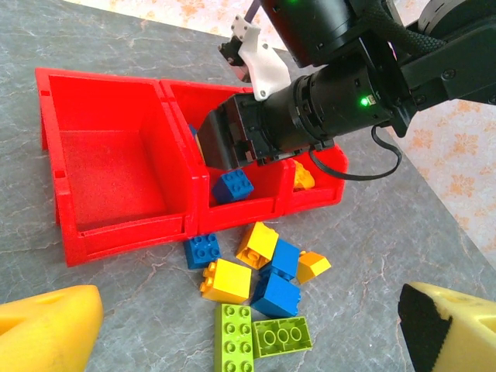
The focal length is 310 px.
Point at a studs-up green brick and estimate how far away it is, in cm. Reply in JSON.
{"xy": [233, 356], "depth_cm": 27.3}
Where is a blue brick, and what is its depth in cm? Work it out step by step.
Pixel: (202, 251)
Edge pixels: (185, 255), (219, 248)
Apparent size = √((219 - 185)² + (255 - 248)²) = 35 px
True size ≈ 3.6 cm
Distance from the camera = focal length · true size / apparent size = 310 · 3.6 / 35 = 31.9 cm
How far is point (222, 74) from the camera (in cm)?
56.7
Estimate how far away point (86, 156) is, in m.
0.34
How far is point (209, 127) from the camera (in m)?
0.29
